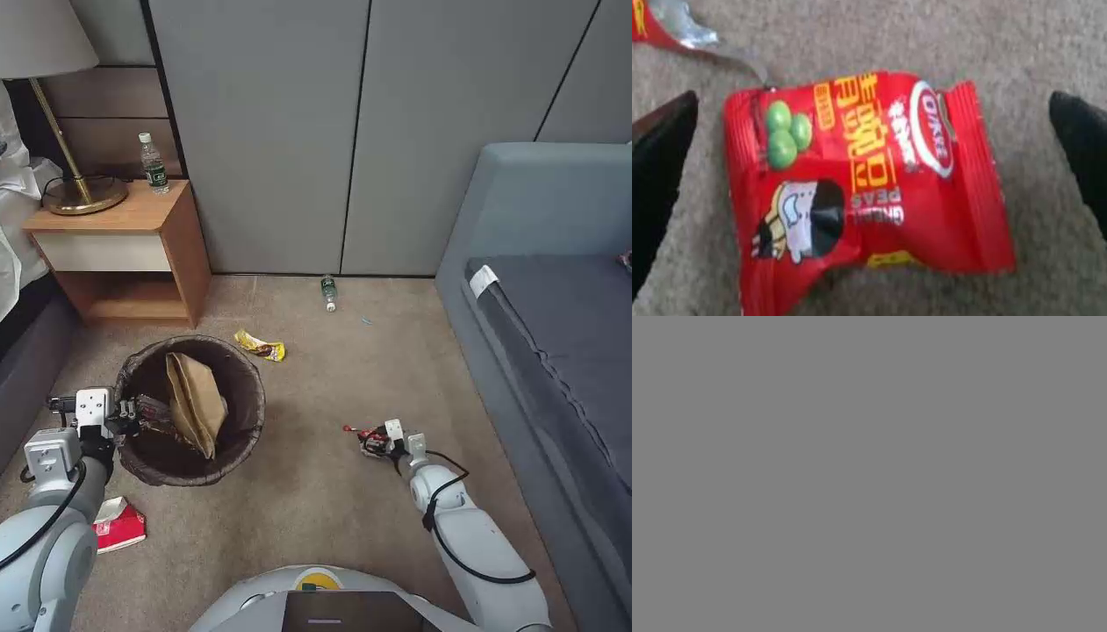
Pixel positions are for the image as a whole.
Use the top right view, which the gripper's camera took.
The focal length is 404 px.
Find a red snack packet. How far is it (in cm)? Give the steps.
Position in the image: (861, 182)
Opposite edges: (733, 214), (993, 160)
Apparent span = √((993 - 733)² + (214 - 160)²) = 266 px
Real span ≈ 7.4 cm
Distance from the camera = focal length × real span / apparent span = 404 × 7.4 / 266 = 11.2 cm
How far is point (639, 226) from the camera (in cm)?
8.8
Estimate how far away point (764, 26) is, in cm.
14.5
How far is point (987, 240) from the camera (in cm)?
10.9
